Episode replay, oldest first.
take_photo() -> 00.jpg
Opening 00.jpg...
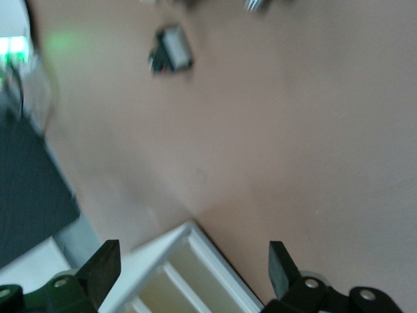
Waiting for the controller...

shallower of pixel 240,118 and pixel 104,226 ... pixel 240,118
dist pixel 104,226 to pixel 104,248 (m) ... 0.628
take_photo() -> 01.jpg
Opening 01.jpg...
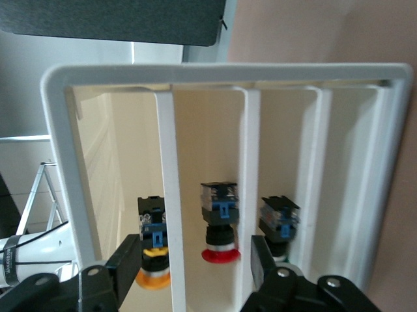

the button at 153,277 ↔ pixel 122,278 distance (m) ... 0.127
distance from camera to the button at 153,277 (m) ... 0.240
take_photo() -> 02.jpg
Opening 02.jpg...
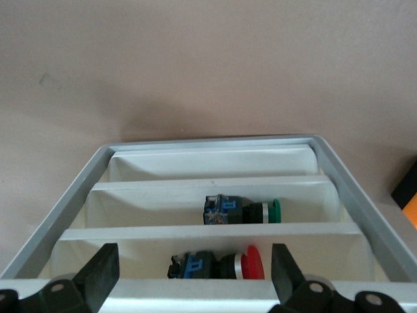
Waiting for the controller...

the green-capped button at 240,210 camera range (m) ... 0.260
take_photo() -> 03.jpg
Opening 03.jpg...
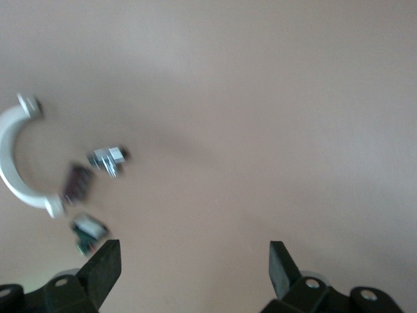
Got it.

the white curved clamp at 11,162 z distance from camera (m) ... 0.447
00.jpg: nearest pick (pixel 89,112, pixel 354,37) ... pixel 354,37
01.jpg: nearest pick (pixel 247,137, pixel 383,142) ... pixel 247,137
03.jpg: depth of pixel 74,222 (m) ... 0.421
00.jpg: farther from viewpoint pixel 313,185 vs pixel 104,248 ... pixel 313,185
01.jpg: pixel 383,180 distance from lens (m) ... 0.251
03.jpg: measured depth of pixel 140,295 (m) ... 0.444
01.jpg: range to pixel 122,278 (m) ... 0.125
